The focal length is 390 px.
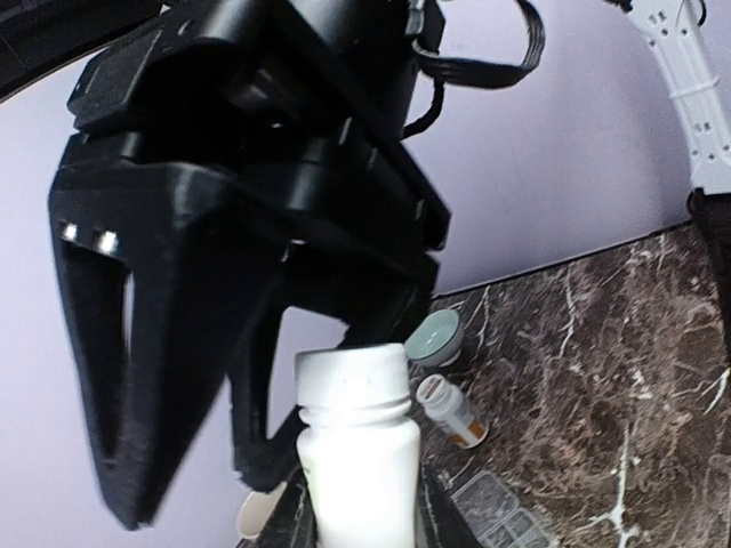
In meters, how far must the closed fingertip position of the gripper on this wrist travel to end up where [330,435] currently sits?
0.029

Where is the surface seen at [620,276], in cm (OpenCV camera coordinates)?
(38.4, 0.2, 48.0)

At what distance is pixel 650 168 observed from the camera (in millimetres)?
483

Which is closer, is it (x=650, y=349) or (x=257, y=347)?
(x=257, y=347)

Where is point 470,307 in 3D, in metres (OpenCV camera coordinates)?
(0.215, 0.061, 0.717)

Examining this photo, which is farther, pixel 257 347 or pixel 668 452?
pixel 668 452

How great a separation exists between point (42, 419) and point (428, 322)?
0.693 m

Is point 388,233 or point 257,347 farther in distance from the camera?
point 257,347

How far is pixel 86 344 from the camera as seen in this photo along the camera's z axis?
70 mm

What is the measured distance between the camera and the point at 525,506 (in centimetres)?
33.8

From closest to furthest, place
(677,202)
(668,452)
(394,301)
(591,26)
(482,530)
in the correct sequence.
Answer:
(394,301)
(668,452)
(482,530)
(591,26)
(677,202)

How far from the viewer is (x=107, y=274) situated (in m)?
0.076

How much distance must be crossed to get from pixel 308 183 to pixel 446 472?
48.7cm

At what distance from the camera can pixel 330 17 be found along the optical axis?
7.5 centimetres

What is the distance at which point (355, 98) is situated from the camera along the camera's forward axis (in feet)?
0.224

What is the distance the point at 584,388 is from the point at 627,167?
0.363 metres

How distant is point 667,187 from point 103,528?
1097 mm

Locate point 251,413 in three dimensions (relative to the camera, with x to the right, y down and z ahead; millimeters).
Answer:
(-32, 43, 114)

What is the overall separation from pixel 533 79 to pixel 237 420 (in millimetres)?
604

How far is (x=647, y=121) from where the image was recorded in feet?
1.453

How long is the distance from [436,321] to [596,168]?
380 mm

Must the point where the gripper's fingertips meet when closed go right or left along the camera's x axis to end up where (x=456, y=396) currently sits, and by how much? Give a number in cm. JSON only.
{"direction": "right", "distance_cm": 11.6}

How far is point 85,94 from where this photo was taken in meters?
0.072

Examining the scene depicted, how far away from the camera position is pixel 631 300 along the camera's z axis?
0.437 metres

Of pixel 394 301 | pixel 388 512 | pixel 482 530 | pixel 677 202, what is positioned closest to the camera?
pixel 388 512

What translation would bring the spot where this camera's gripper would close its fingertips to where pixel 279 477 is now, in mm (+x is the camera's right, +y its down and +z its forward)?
(-26, 7, 13)

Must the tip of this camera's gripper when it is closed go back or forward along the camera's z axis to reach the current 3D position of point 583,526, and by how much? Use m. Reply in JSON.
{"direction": "forward", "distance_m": 0.181}
